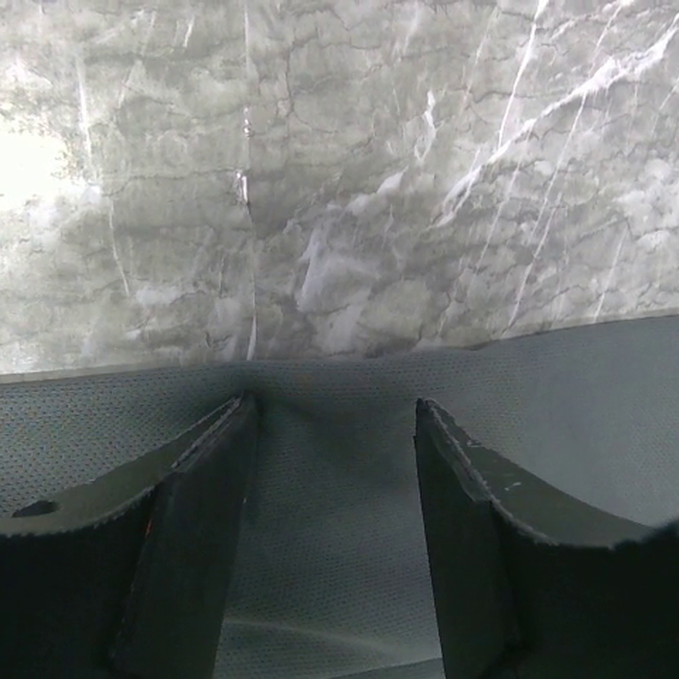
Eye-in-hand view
Question: lateral delta fingertips to the grey cloth at pixel (650, 416)
Answer: That's 12.2 cm to the right.

Question: how much further forward from the gripper tips to the grey cloth at pixel (650, 416)
Answer: That'd be 3.6 cm.

